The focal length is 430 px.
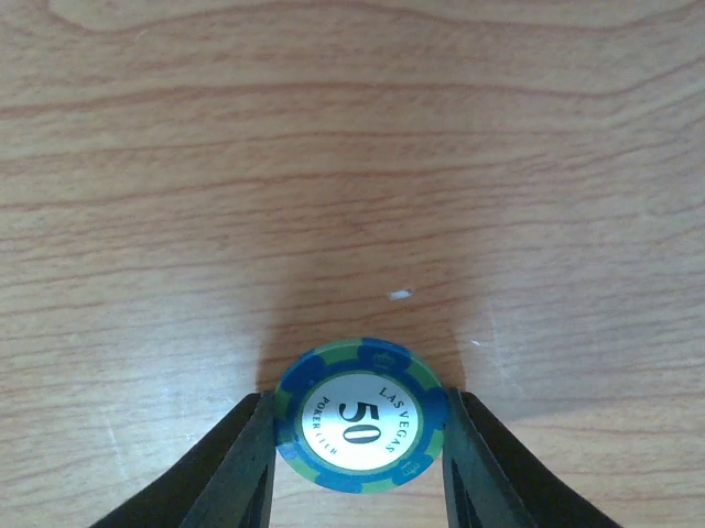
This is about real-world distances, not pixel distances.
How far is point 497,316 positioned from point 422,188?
0.103ft

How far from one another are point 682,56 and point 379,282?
0.07 m

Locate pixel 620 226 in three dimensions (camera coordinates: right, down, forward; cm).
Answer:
(5.3, -0.7, 8.4)

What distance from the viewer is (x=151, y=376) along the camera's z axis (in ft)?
0.31

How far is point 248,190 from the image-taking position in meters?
0.08

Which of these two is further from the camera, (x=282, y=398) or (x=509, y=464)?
(x=282, y=398)

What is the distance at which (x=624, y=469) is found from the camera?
4.02 inches

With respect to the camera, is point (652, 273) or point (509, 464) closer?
point (509, 464)

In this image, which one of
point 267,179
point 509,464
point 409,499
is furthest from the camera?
point 409,499

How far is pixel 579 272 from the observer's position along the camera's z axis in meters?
0.09

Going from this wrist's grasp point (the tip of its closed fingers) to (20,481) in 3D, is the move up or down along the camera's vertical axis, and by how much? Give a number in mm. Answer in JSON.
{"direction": "down", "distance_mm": 20}

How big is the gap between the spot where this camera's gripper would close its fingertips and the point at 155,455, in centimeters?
5.0

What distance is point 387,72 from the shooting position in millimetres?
76

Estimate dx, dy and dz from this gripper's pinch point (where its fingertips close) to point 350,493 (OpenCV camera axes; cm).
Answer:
(-0.2, 1.8, 0.0)

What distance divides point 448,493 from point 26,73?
10.0cm

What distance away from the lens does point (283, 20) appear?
7.4 centimetres

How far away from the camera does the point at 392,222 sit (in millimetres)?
85

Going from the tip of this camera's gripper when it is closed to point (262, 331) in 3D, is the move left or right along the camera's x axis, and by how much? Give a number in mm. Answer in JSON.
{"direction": "left", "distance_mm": 20}

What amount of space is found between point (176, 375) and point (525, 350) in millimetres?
77

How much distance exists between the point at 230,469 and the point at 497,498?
3.7cm

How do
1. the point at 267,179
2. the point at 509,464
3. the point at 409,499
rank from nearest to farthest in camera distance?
the point at 509,464 < the point at 267,179 < the point at 409,499

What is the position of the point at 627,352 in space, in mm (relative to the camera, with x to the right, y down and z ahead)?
(59, 19, 93)

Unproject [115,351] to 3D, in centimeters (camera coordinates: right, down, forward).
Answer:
(-5.2, 1.9, 9.4)

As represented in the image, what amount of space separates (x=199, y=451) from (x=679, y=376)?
10.0cm

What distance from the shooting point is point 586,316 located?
9.0 cm

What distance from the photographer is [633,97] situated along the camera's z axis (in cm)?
7.7

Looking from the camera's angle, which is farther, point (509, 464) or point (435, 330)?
point (435, 330)
